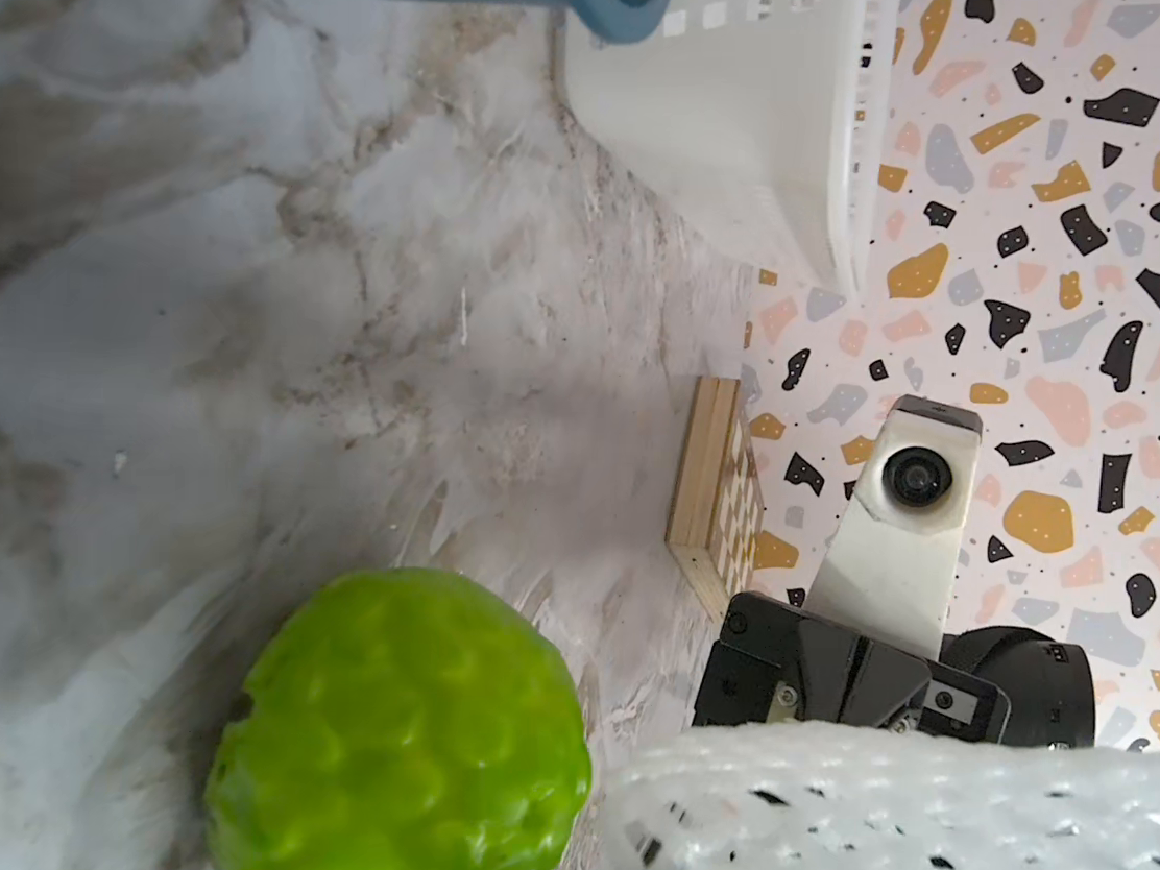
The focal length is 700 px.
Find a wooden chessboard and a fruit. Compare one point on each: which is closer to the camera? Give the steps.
Wooden chessboard: pixel (716, 504), depth ≈ 47.2 cm
Fruit: pixel (395, 791), depth ≈ 12.0 cm
Compare the depths: 12.0 < 47.2
Closer to the camera: fruit
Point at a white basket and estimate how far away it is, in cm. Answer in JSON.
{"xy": [736, 109], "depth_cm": 21.1}
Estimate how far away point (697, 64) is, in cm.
21.4
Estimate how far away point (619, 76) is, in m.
0.231
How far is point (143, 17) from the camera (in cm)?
11.4
